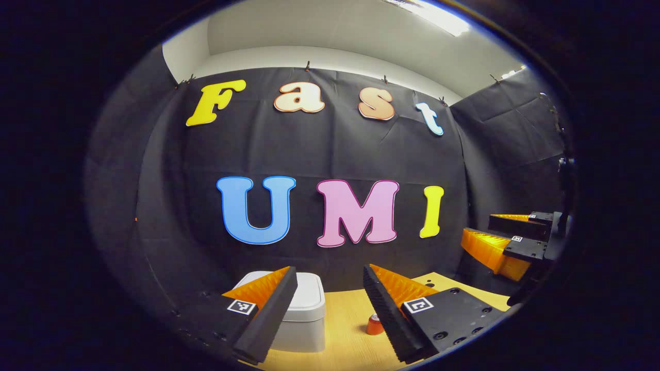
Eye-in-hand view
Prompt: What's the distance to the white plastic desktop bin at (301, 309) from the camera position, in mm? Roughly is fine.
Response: In this image, the depth of the white plastic desktop bin at (301, 309) is roughly 244 mm.

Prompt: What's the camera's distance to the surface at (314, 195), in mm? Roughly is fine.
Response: The surface at (314, 195) lies at roughly 642 mm from the camera.

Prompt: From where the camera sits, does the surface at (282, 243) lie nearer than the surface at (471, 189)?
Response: Yep

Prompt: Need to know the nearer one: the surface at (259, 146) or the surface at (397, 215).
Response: Between the surface at (259, 146) and the surface at (397, 215), the lens is nearest to the surface at (259, 146).

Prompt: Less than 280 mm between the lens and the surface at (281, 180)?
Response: Nope

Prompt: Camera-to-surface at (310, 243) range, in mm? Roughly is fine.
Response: Along the camera's viewing axis, the surface at (310, 243) is 645 mm out.

